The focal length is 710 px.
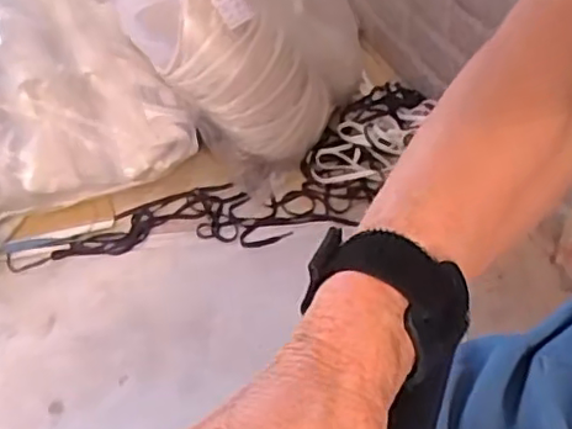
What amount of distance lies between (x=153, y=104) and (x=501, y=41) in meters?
0.796

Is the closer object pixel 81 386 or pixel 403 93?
pixel 81 386

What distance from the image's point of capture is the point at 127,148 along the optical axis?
1043 millimetres

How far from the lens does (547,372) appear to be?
1.069ft

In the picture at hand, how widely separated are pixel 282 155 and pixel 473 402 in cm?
76.2

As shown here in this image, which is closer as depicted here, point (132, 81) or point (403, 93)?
point (132, 81)

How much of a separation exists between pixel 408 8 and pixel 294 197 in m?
0.365

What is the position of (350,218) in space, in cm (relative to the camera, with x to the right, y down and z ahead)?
(9.0, 0.6, 101.5)

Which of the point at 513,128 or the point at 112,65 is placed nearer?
the point at 513,128

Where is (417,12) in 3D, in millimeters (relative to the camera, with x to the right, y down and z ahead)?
(202, -314, 1114)

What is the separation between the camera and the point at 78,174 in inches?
40.20

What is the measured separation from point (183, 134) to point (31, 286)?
31.0 centimetres

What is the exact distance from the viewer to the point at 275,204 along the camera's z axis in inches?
41.24

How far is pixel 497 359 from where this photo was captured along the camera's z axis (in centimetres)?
34.5

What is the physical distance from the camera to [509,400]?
1.091ft

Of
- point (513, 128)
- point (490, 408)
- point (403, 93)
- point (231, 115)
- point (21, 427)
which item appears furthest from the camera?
point (403, 93)

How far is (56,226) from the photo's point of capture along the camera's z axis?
104.0 cm

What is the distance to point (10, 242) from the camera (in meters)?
1.017

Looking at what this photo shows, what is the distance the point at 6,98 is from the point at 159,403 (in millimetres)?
499

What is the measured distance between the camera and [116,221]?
1034 mm

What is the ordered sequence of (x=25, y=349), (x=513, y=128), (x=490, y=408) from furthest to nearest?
(x=25, y=349) → (x=490, y=408) → (x=513, y=128)

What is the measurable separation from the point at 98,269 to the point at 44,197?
0.151 metres

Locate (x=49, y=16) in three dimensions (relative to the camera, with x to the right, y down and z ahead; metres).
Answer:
(-0.354, -0.296, 1.041)
